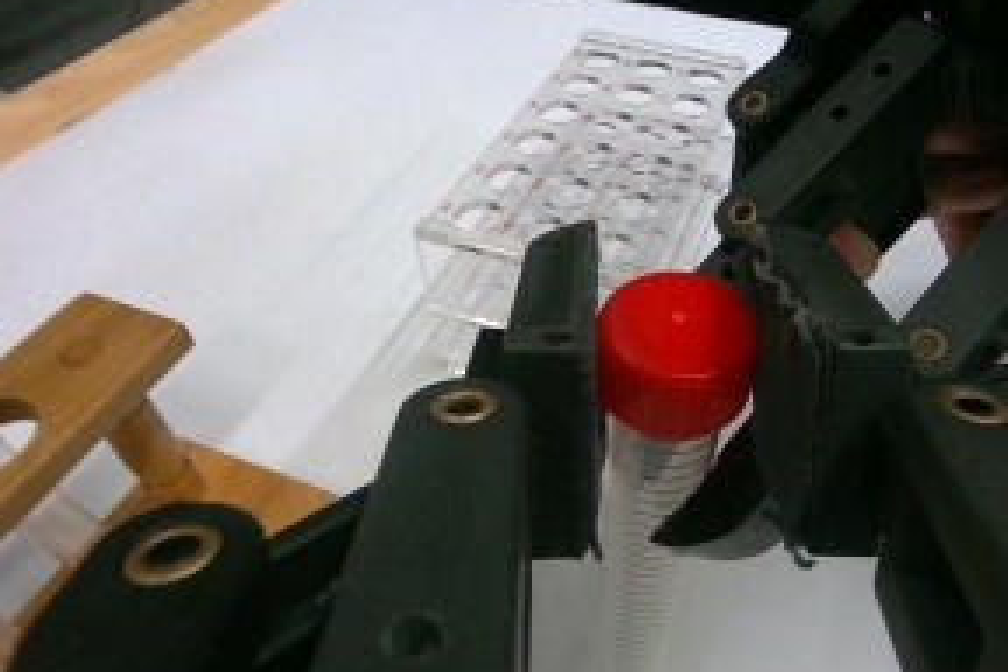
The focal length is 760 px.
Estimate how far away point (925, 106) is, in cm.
13.7
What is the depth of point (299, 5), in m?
0.535
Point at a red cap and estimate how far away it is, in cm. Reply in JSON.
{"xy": [677, 327], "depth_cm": 10.7}
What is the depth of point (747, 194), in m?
0.134
